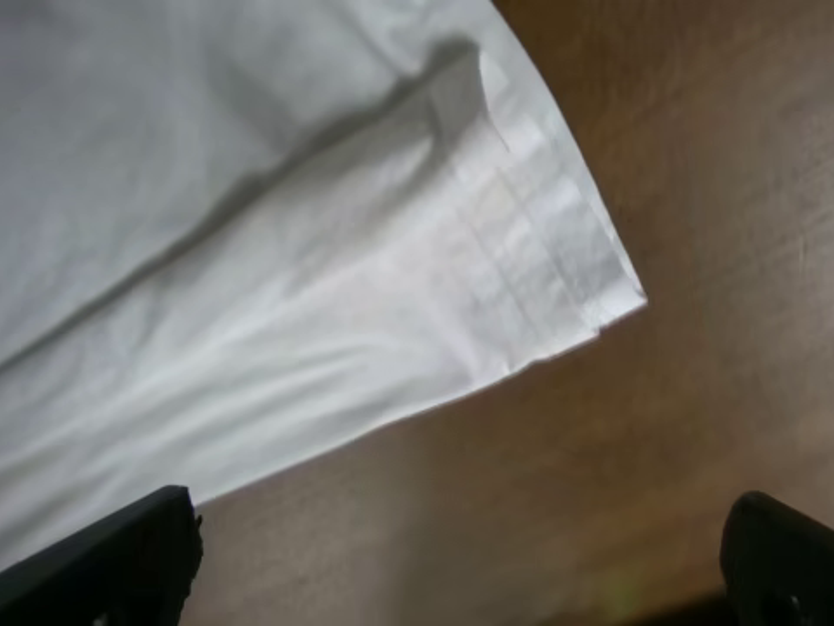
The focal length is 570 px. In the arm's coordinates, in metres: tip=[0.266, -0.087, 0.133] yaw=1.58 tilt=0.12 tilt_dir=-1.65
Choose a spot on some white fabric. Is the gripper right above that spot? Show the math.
White fabric: at (421, 266)
Where the gripper would land: (505, 253)
Error right in the image ~ -0.034 m
Error up in the image ~ -0.008 m
Image right, in the arm's axes = (cos(yaw), sin(yaw)) = (cos(1.58), sin(1.58)) = (-0.009, 1.000)
Image up, in the arm's axes = (-sin(yaw), cos(yaw)) = (-1.000, -0.009)
Move = error right * image right + error up * image up = -0.034 * (-0.009, 1.000) + (-0.008) * (-1.000, -0.009) = (0.008, -0.034) m
New position = tip + move = (0.266, -0.087) + (0.008, -0.034) = (0.274, -0.121) m
Length of the move = sqrt(0.008**2 + (-0.034)**2) = 0.035 m
Lined up (within 0.02 m)? 0.035 >= 0.02, so no
